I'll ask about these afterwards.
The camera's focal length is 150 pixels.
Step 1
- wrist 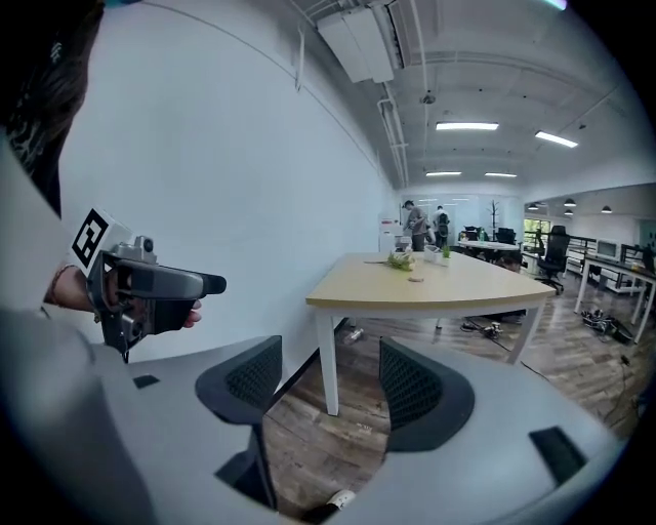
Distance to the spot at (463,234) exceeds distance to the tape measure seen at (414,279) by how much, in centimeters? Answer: approx. 154 cm
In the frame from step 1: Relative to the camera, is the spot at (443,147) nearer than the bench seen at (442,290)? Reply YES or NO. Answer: NO
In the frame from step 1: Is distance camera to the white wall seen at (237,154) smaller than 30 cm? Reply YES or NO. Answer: NO
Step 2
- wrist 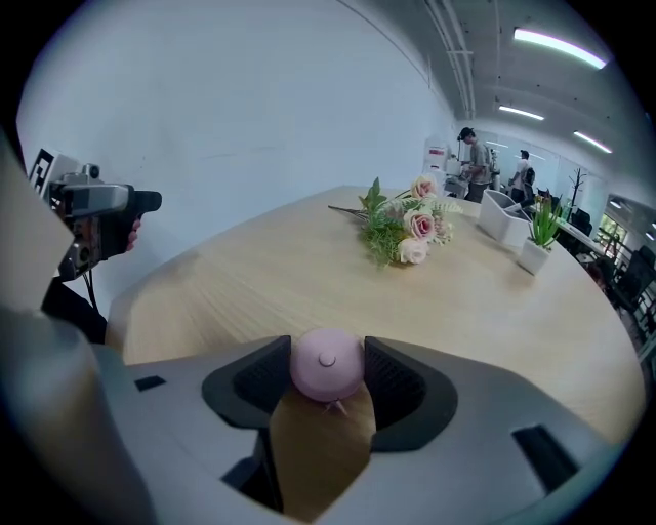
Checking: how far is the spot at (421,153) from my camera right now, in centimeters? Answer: approx. 160 cm
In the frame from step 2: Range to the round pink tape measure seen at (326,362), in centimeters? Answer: approx. 9 cm
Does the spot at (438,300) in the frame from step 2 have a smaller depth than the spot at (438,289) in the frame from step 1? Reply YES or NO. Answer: YES
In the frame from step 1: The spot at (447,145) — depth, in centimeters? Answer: approx. 302 cm
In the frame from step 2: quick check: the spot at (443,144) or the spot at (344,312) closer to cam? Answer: the spot at (344,312)
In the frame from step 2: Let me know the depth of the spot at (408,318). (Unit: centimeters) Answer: approx. 13 cm
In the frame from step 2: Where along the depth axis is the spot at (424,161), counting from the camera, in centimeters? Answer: approx. 171 cm
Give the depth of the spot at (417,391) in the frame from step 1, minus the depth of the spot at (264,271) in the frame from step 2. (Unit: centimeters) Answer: -15 cm
